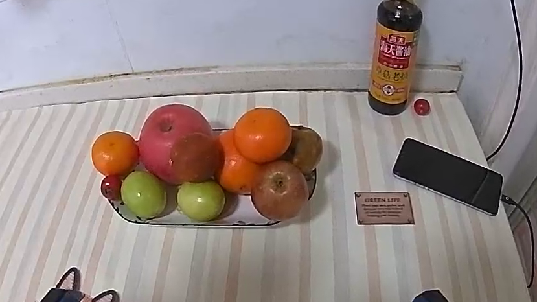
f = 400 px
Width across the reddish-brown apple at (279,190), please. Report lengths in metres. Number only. 0.060
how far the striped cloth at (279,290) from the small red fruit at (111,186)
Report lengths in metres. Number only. 0.242
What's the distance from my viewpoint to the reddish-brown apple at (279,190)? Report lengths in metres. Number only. 0.409
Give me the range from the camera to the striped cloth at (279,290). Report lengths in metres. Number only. 0.433
